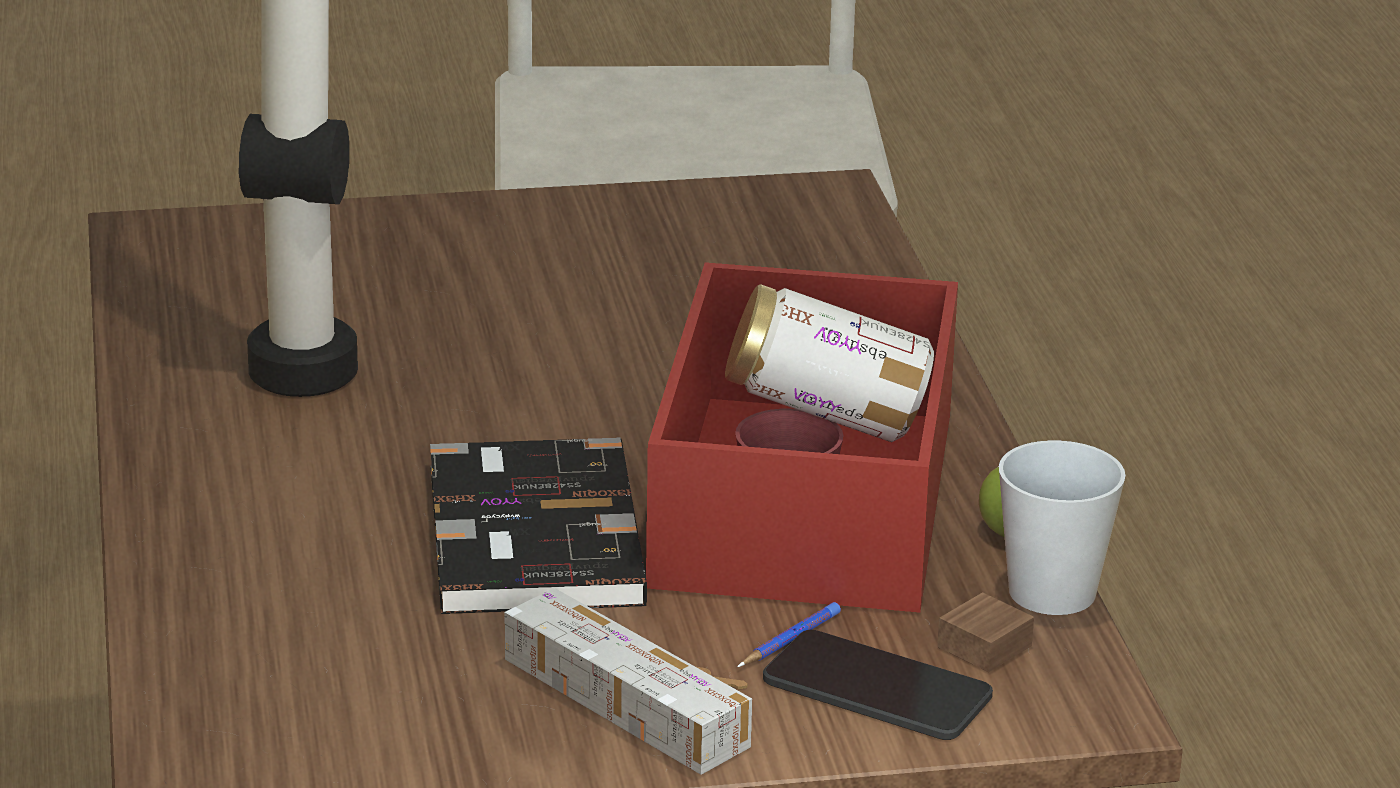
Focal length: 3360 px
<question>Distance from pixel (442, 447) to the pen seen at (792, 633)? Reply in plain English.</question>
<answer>That's roughly 0.36 m.</answer>
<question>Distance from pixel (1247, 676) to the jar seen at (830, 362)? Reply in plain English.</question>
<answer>That's roughly 1.37 m.</answer>
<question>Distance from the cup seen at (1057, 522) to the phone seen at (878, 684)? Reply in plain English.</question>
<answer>That's roughly 0.18 m.</answer>
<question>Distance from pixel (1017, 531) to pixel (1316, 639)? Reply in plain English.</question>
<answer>That's roughly 1.44 m.</answer>
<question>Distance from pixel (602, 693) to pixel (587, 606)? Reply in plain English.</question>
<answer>That's roughly 0.08 m.</answer>
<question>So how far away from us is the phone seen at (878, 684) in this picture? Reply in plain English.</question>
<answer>About 2.32 m from the camera.</answer>
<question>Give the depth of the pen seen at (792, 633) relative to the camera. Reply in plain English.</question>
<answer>That's 2.38 m.</answer>
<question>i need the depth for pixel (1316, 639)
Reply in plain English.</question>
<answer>Close to 3.75 m.</answer>
